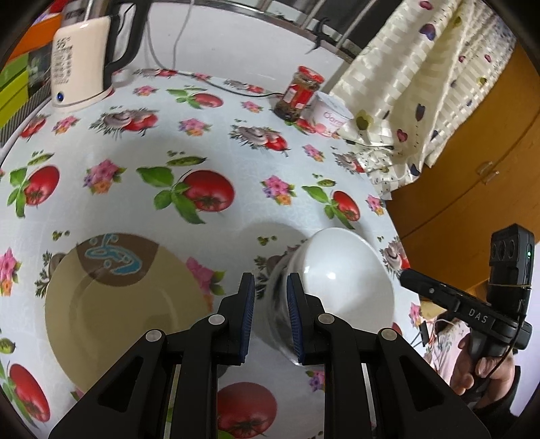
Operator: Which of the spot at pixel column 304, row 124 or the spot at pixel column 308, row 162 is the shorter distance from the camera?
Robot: the spot at pixel column 308, row 162
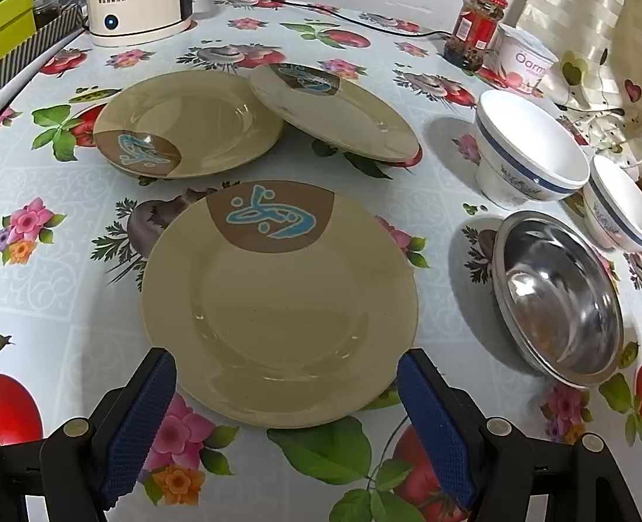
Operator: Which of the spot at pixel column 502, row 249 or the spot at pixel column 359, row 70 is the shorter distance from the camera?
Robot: the spot at pixel column 502, row 249
